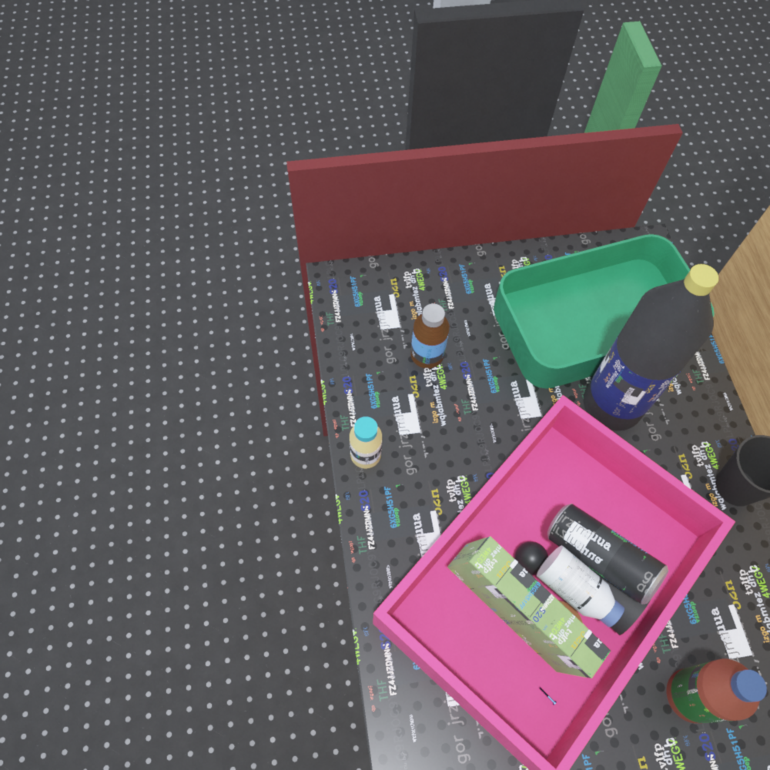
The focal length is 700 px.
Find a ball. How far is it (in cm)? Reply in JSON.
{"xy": [530, 556], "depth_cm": 87.5}
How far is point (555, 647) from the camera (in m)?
0.764
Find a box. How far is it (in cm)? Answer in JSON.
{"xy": [529, 608], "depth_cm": 75.9}
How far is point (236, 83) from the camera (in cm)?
259.7
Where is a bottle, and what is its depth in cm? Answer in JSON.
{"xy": [652, 349], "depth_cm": 81.9}
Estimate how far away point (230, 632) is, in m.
1.712
